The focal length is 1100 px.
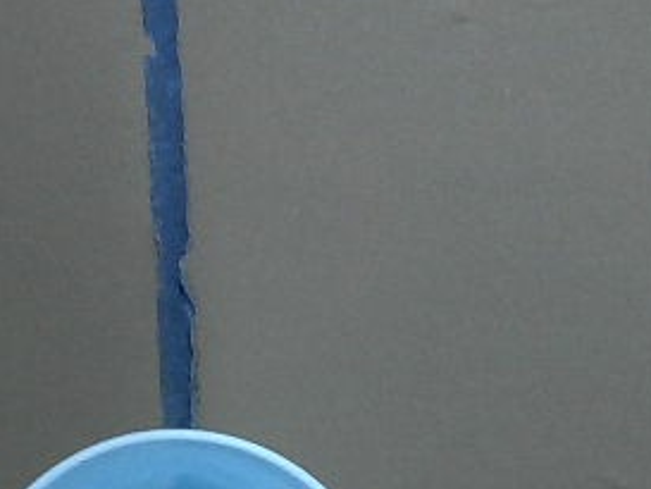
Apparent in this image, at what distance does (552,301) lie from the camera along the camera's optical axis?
0.960 ft

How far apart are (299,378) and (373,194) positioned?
51mm

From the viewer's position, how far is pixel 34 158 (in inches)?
10.95

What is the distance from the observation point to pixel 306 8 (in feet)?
0.97

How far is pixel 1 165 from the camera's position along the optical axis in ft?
0.91

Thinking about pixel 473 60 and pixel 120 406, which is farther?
pixel 473 60

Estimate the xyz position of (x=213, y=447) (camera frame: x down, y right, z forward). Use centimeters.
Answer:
(3.7, -2.0, 19.8)

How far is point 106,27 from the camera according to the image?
0.29 meters

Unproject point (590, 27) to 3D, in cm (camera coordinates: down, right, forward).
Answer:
(-5.7, 6.8, 30.5)

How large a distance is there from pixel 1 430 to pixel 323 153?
4.27 inches

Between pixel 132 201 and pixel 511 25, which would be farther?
pixel 511 25

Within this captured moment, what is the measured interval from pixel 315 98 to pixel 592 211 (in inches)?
3.01

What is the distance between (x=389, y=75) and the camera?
0.29 metres

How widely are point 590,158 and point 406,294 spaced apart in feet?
0.20

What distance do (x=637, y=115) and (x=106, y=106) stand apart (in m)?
0.14

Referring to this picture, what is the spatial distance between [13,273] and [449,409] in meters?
0.12

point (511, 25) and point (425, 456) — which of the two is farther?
point (511, 25)

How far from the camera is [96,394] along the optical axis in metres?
0.27

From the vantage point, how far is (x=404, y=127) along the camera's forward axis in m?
0.29

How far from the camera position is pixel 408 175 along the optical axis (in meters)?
0.29

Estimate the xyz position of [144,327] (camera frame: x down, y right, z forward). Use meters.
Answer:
(0.021, -0.046, 0.276)
